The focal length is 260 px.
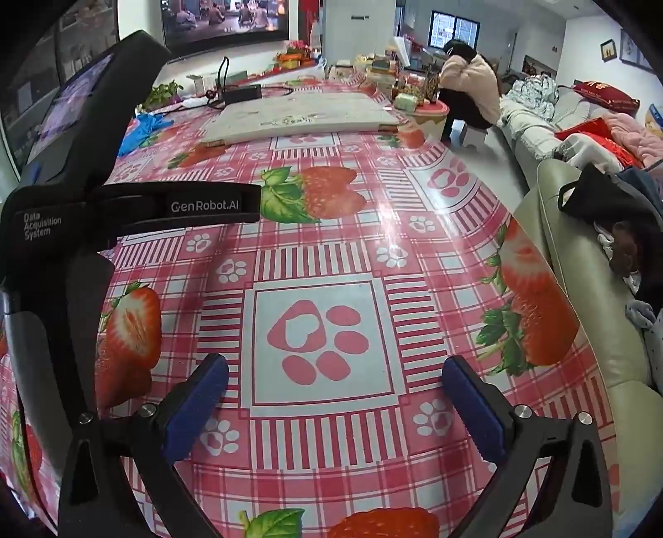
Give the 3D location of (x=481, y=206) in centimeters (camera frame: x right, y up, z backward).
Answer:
(10.2, 5.3, -15.0)

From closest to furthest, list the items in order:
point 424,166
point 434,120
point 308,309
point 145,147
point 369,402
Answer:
point 369,402, point 308,309, point 424,166, point 145,147, point 434,120

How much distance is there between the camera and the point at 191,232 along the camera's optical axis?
0.529 feet

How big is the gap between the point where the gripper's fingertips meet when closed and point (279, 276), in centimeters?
5.2

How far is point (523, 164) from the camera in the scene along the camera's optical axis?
1112mm

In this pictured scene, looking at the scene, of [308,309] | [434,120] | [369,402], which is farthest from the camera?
[434,120]

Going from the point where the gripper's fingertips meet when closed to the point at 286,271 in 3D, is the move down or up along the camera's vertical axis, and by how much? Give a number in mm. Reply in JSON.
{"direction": "up", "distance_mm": 43}

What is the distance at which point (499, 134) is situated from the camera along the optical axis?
1668 mm

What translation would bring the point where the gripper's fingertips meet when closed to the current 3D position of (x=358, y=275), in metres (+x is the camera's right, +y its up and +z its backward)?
(0.012, 0.040, -0.011)

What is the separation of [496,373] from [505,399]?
0.040m

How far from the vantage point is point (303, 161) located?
0.214m

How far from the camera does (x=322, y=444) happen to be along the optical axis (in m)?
0.090

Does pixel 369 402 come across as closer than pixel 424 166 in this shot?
Yes

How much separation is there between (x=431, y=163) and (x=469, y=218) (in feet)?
0.286

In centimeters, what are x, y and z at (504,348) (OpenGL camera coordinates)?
(8.7, -3.3, -10.6)

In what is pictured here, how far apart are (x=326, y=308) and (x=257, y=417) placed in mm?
63

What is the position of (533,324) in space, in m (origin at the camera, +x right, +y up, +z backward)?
(0.103, -0.021, -0.101)

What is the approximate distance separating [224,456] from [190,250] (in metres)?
0.127

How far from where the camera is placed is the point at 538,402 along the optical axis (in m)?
0.086

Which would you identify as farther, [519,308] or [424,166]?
[424,166]

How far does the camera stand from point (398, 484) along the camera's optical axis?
0.256 ft

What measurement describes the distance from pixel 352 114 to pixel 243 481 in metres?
0.364

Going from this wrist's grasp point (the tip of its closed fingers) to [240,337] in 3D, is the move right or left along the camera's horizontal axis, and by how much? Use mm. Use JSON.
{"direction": "left", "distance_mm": 47}

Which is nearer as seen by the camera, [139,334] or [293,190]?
[139,334]

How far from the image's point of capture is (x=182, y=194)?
81 mm

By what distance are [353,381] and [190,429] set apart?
0.071 m

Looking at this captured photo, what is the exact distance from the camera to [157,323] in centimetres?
12.0
